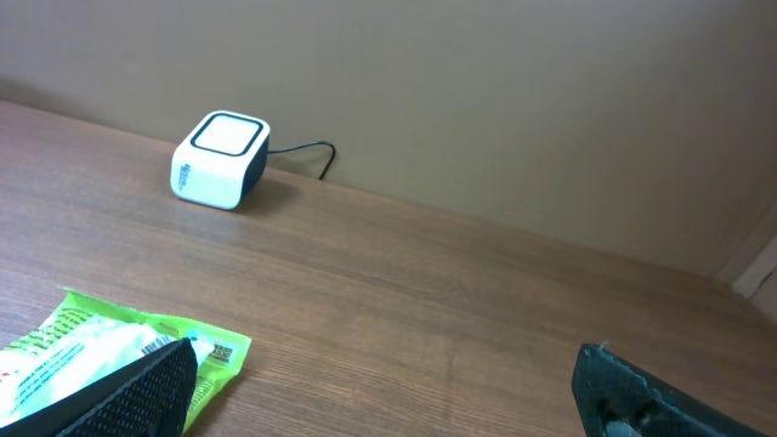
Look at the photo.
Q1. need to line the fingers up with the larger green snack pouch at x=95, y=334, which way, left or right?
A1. left

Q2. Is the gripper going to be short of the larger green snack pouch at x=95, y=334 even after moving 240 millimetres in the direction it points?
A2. no

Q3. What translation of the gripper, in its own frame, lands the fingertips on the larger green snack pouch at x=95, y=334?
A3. 187 millimetres left, then 102 millimetres down, then 124 millimetres forward

